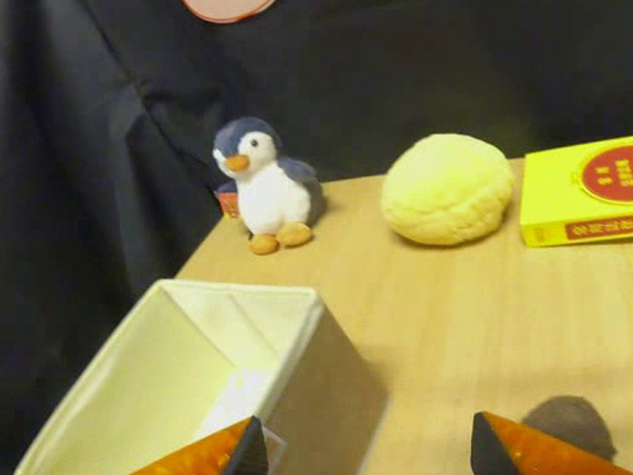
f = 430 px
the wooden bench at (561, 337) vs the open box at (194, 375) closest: the wooden bench
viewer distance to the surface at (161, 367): 38.5 centimeters
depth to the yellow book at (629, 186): 39.6 centimeters
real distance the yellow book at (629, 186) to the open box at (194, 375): 54.0 centimeters
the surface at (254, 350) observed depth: 41.7 centimeters
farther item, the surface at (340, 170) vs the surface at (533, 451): the surface at (340, 170)
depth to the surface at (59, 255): 82.6 centimeters
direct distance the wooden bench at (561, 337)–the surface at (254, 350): 30.2 centimeters
